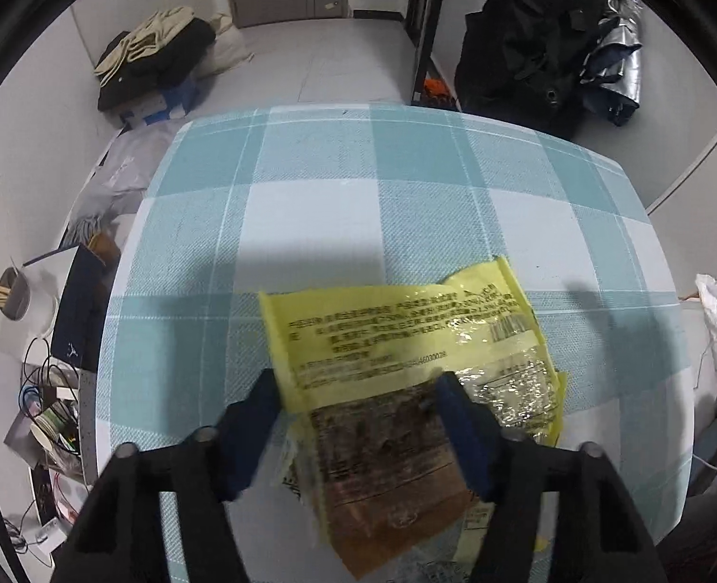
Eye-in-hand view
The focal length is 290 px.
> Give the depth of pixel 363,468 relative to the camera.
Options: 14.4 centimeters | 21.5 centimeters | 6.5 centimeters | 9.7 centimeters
9.7 centimeters
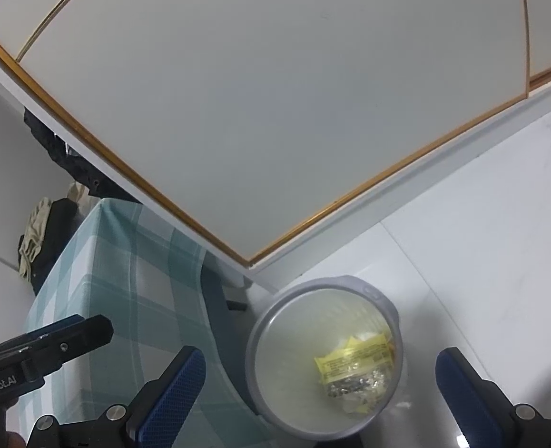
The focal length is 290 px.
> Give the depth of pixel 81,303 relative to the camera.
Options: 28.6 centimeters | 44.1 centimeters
28.6 centimeters
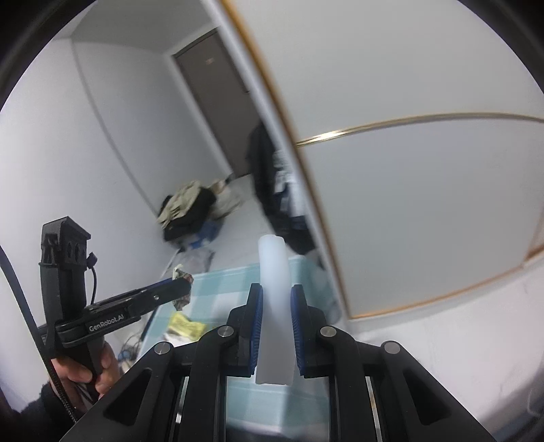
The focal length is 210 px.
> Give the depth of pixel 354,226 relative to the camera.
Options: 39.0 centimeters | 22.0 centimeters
39.0 centimeters
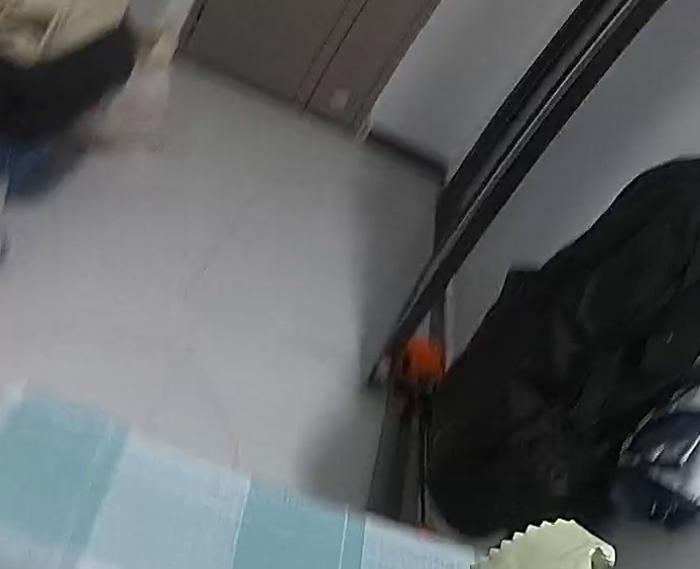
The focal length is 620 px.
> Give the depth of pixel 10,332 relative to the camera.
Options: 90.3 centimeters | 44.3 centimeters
90.3 centimeters
